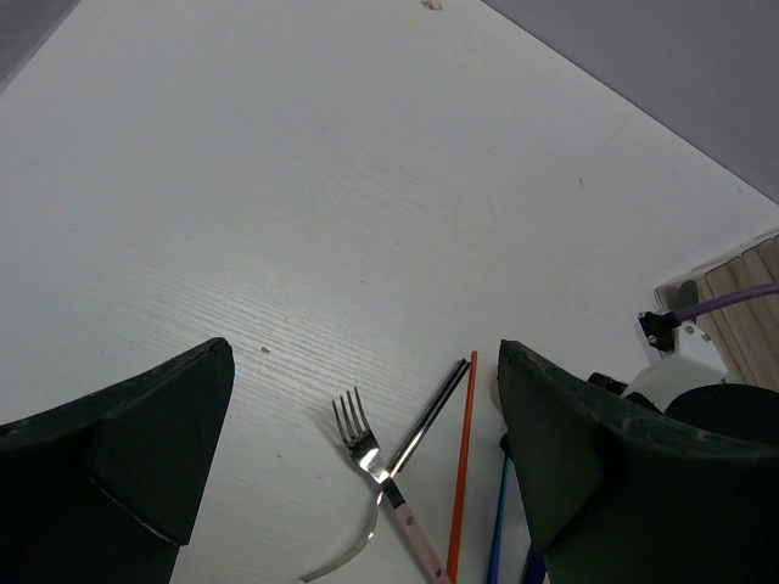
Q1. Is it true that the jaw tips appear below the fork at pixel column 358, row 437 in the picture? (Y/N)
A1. N.

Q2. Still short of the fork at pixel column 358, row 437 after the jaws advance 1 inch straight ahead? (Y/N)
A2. Y.

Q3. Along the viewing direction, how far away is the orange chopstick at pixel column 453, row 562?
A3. 14.7 inches.

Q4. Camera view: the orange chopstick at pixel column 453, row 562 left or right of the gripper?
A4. Right.

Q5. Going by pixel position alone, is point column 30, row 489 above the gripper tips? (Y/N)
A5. N.

